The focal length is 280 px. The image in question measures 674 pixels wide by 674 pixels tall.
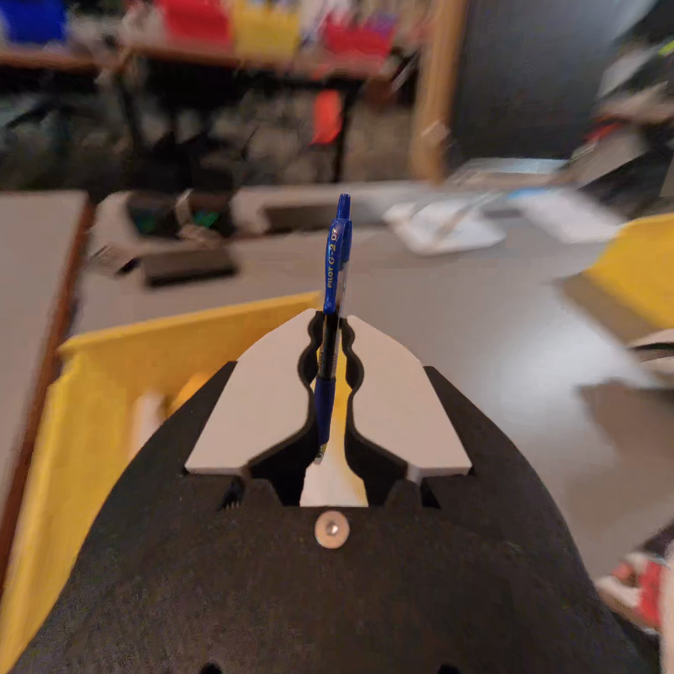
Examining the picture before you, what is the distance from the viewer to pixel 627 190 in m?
3.026

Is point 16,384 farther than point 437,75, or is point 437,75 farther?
point 437,75

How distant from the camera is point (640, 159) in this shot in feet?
9.654

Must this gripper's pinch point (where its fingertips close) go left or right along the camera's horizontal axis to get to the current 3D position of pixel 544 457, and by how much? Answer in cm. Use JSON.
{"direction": "right", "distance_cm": 24.3}

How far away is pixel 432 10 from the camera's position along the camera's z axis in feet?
1.158

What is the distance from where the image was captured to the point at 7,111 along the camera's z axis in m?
2.199

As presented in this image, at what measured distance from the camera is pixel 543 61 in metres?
0.408

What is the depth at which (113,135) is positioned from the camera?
225.2 centimetres

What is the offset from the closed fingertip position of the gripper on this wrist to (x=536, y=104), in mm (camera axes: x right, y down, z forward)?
(306, -344, 286)

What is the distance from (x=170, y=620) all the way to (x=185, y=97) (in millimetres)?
2282

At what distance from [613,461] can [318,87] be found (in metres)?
2.035

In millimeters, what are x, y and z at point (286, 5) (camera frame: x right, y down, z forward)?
(-280, -1829, 1560)

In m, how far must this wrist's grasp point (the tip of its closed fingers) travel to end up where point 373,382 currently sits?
0.063

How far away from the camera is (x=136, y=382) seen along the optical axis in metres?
0.276

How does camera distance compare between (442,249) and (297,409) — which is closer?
(297,409)

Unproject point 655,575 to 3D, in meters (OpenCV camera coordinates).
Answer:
(0.341, 0.256, 0.303)

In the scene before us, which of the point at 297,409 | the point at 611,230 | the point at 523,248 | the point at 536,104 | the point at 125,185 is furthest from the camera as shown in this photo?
the point at 125,185

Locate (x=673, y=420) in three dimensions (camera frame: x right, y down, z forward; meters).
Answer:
(0.463, 0.114, 0.389)

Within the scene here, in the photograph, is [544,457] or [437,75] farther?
[437,75]

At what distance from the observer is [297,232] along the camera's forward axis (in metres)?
0.543

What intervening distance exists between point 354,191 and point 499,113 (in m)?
0.328

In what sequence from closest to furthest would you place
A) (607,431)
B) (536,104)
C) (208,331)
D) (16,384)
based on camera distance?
(208,331) < (16,384) < (607,431) < (536,104)

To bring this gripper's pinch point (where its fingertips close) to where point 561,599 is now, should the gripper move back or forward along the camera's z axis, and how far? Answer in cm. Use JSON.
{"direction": "back", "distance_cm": 9.9}

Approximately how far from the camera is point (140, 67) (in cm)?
132.9

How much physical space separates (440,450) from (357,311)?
1.222 ft

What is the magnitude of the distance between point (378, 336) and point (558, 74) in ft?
1.943

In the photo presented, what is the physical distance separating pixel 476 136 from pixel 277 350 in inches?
19.52
